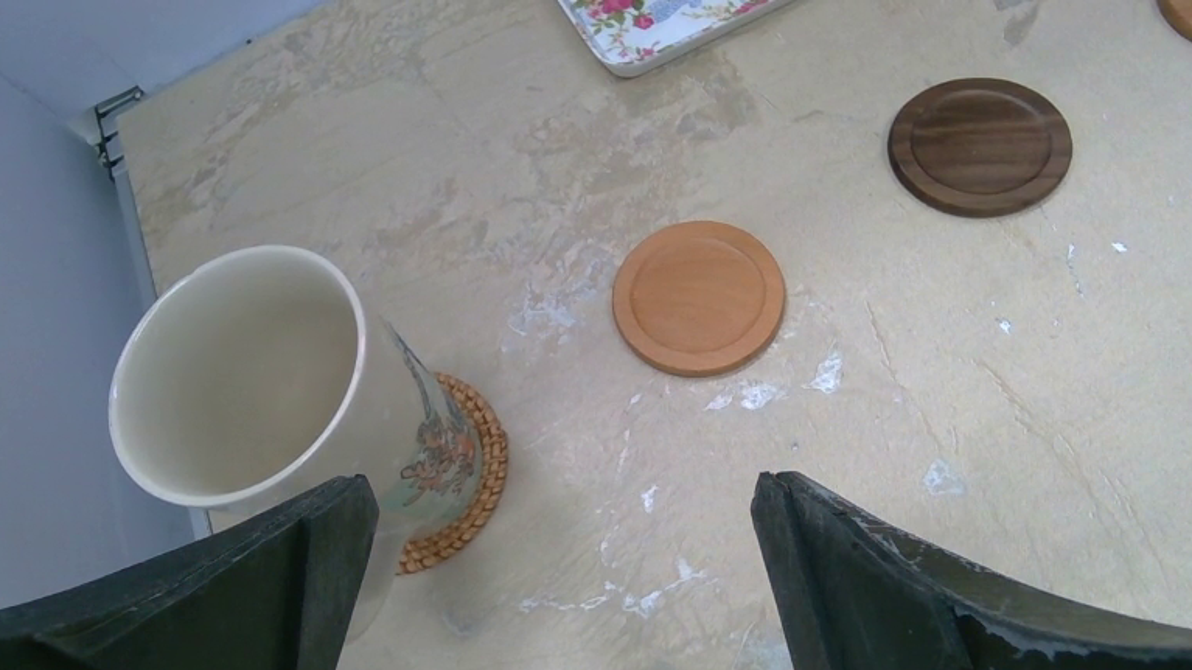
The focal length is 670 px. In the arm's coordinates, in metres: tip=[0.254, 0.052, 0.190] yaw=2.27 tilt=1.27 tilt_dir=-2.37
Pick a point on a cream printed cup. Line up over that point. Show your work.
Cream printed cup: pixel (238, 373)
Where the gripper would land: (666, 592)
Offset right in the picture: about -0.151 m
Offset up in the picture: about 0.072 m
Picture right, in the arm's axes = (cos(yaw), sin(yaw)) = (cos(2.27), sin(2.27)) = (-0.644, 0.765)
Picture up, in the arm's axes = (-sin(yaw), cos(yaw)) = (-0.765, -0.644)
Move = offset right * picture right + offset up * picture up = -0.151 * (-0.644, 0.765) + 0.072 * (-0.765, -0.644) = (0.042, -0.162) m
Target = tip + move = (0.254, 0.052) + (0.042, -0.162) = (0.296, -0.110) m
Distance to move = sqrt(0.042^2 + (-0.162)^2) = 0.167 m
Lined up already (within 0.02 m)? 0.167 >= 0.02, so no
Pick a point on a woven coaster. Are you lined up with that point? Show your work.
Woven coaster: pixel (494, 456)
Where the gripper would land: (666, 592)
Offset right in the picture: about -0.083 m
Offset up in the picture: about 0.067 m
Picture right, in the arm's axes = (cos(yaw), sin(yaw)) = (cos(2.27), sin(2.27)) = (-0.644, 0.765)
Picture up, in the arm's axes = (-sin(yaw), cos(yaw)) = (-0.765, -0.644)
Move = offset right * picture right + offset up * picture up = -0.083 * (-0.644, 0.765) + 0.067 * (-0.765, -0.644) = (0.002, -0.107) m
Target = tip + move = (0.254, 0.052) + (0.002, -0.107) = (0.256, -0.055) m
Distance to move = sqrt(0.002^2 + (-0.107)^2) = 0.107 m
Lined up (within 0.02 m)? 0.107 >= 0.02, so no
